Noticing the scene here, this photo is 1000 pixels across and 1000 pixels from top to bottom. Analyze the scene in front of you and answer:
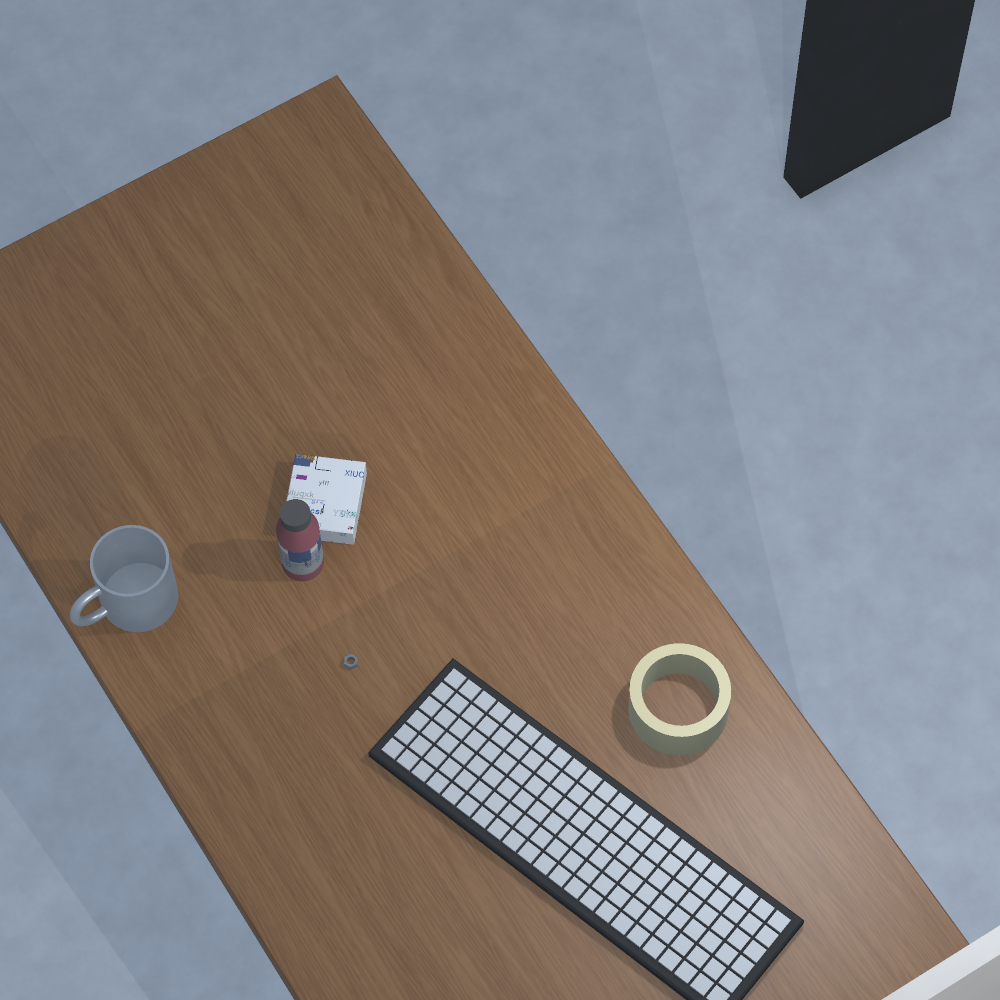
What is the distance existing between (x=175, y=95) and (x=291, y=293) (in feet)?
4.309

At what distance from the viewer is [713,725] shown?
2.952 metres

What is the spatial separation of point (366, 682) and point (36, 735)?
1.099 metres

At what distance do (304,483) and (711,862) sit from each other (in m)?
0.570

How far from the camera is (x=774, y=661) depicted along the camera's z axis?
13.275 feet

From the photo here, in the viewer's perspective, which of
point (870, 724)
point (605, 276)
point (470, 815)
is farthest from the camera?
point (605, 276)

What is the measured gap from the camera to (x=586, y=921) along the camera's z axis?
9.532ft

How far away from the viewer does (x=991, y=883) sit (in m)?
3.903

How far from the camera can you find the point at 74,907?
3.902 m

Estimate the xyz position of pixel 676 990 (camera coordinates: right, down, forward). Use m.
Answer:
(0.166, 0.462, 2.874)

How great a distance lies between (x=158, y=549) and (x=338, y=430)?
0.795ft

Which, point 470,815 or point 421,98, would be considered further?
point 421,98

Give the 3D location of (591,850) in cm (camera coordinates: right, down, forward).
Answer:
(8.8, 33.7, 292.8)

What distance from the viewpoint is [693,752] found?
2.988m

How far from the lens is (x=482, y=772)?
2.966 metres

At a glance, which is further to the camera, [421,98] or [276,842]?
[421,98]

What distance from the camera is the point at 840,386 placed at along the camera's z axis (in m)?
4.233

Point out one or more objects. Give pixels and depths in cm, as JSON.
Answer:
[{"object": "keyboard", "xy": [585, 839], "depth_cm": 293.3}, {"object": "mug", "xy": [130, 581], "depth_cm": 307.7}]
